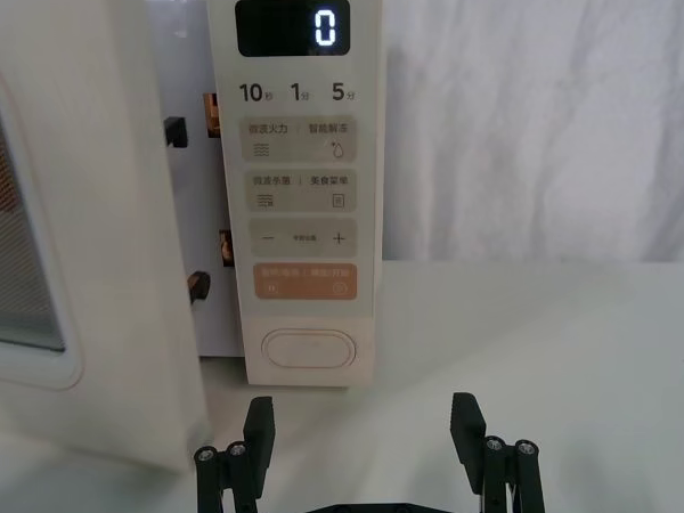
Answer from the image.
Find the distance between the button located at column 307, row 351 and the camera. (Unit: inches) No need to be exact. The estimated depth of the button located at column 307, row 351 from the camera is 11in.
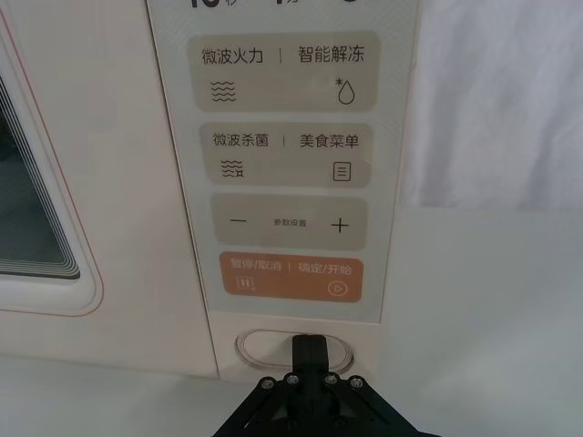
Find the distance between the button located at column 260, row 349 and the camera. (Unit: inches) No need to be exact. The estimated depth of the button located at column 260, row 349 from the camera is 7in.
